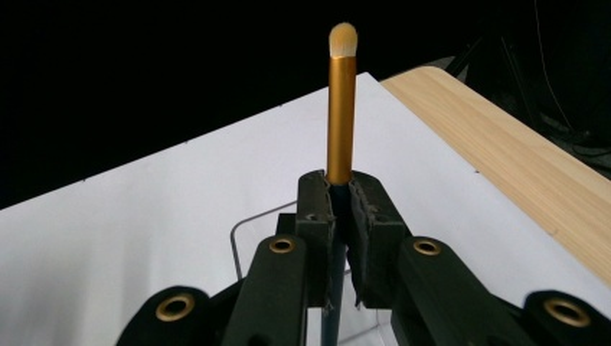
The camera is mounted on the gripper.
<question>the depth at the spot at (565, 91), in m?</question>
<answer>1.062</answer>
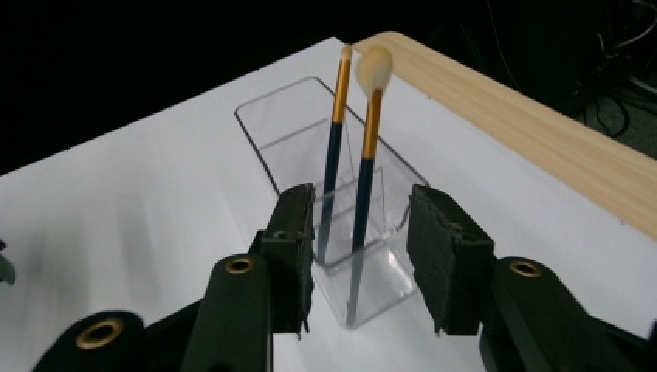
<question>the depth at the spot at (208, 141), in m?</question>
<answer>0.373</answer>
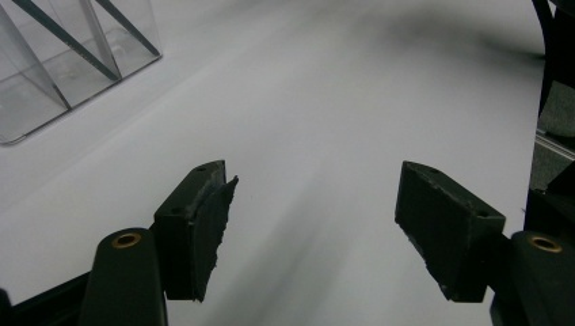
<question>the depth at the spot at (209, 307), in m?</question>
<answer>0.150</answer>
